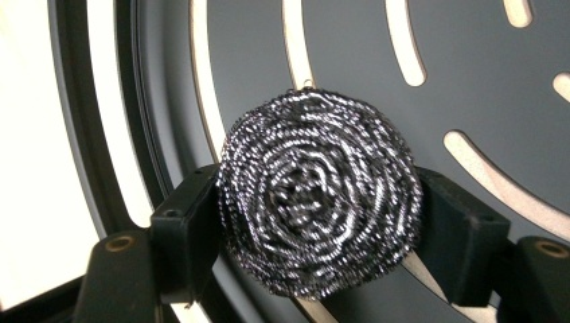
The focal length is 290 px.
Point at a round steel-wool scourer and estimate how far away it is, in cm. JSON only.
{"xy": [319, 187], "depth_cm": 6.4}
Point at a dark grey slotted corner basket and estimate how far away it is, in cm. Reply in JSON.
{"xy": [485, 96], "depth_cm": 10.8}
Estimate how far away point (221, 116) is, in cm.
12.3
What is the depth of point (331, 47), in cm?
11.7
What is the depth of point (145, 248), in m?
0.06
